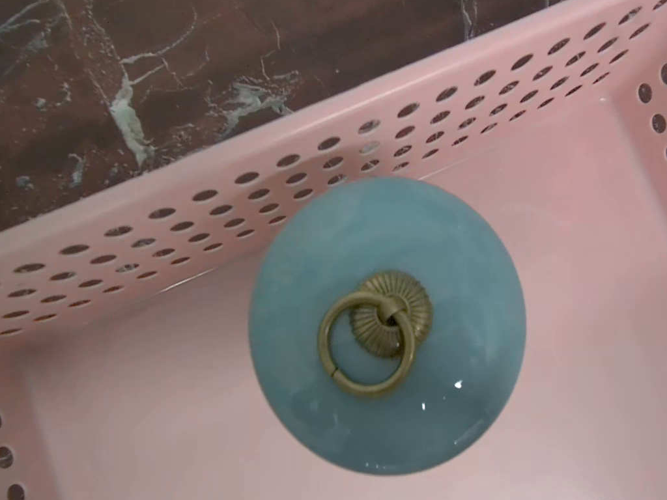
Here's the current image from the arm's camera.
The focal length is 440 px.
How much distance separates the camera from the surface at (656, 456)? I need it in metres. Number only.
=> 0.187
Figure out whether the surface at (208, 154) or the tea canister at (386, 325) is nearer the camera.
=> tea canister at (386, 325)
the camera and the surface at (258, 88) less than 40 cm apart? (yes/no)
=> Yes.
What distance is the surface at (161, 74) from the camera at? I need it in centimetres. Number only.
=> 23.8
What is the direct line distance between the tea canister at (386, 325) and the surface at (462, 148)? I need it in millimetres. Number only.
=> 122
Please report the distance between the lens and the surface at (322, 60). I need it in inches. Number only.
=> 9.2
